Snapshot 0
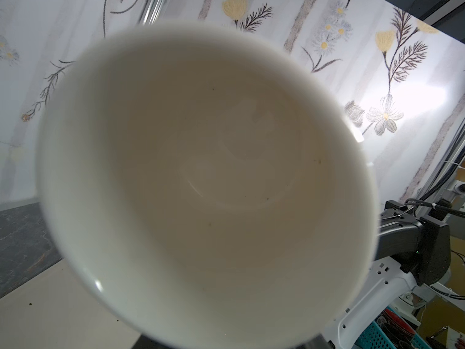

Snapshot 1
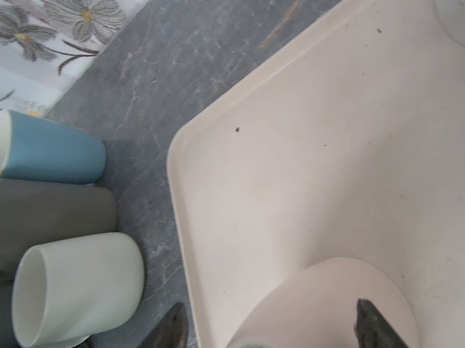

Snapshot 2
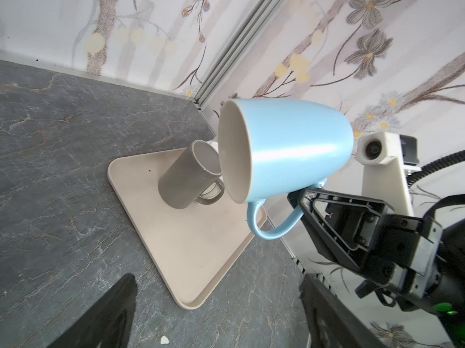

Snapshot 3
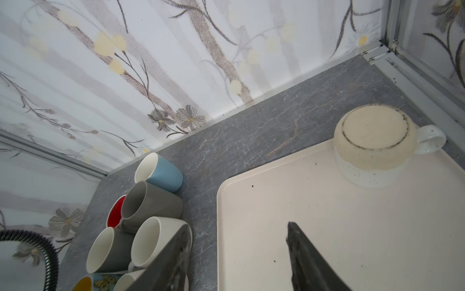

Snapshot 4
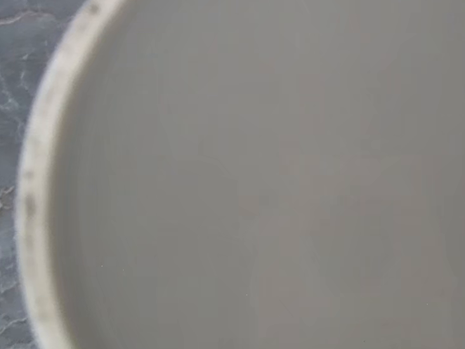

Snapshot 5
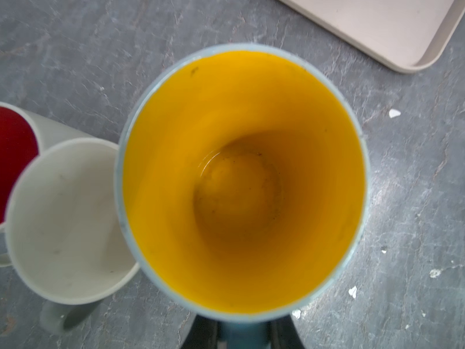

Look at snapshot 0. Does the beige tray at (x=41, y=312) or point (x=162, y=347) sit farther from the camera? The beige tray at (x=41, y=312).
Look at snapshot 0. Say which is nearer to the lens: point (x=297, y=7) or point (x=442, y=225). Point (x=442, y=225).
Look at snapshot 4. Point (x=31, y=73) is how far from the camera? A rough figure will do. 20 cm.
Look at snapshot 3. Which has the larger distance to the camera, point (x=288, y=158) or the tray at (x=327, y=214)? Point (x=288, y=158).
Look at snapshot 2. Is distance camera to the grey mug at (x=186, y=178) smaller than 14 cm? Nope.
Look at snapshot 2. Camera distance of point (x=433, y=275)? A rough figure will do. 19 cm.
